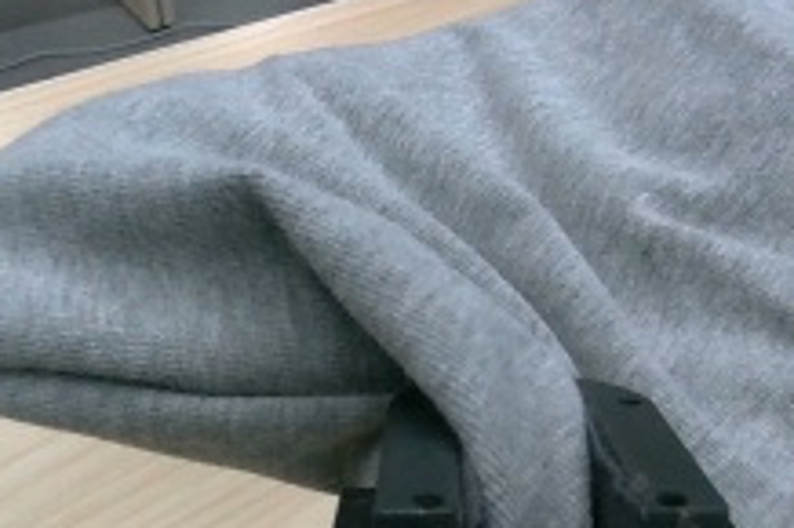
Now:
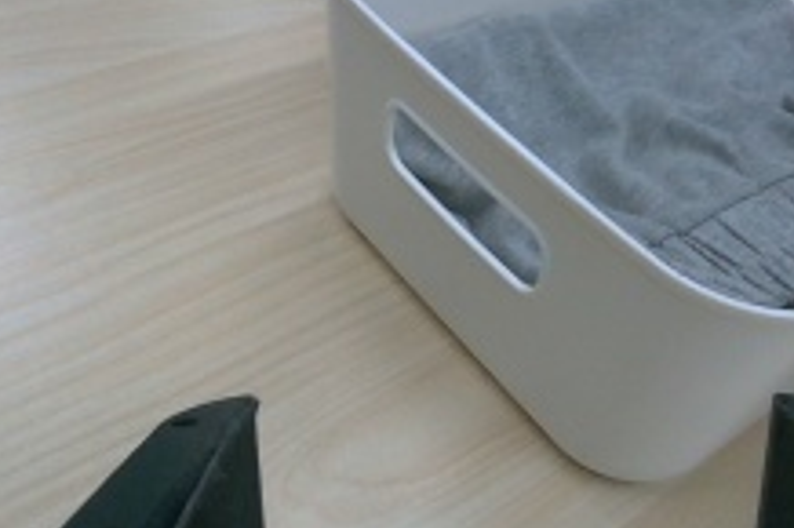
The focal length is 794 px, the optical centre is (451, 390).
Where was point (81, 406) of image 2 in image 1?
[178, 493]
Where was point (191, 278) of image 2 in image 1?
hidden
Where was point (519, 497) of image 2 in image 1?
out of view
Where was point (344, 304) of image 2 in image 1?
hidden
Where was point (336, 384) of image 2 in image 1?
hidden
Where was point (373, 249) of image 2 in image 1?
hidden
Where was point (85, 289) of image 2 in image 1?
hidden
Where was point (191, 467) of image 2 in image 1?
on the gripper
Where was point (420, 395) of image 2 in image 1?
hidden
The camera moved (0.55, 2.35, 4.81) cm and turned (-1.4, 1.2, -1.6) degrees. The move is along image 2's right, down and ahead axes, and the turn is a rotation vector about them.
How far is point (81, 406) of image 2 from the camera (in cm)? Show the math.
Same point in image 1: (178, 493)
Lens distortion: small
With the camera's turn undone = (178, 493) rotated by (1.4, -1.2, 1.6) degrees = (158, 466)
Shift in x = 158 - 81 = 77 px
Pixels from centre = 158 - 451 = -293 px
Depth = (focal length * move right - pixels from centre * move ahead) / shift = (794 * 0.55 - (-293) * 4.81) / 77 = (436.7 - (-1409.33)) / 77 = 1846.03 / 77 = 24.0 cm
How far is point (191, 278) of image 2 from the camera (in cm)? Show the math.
Same point in image 1: hidden, so can't triangulate
Depth ~ 28.0 cm
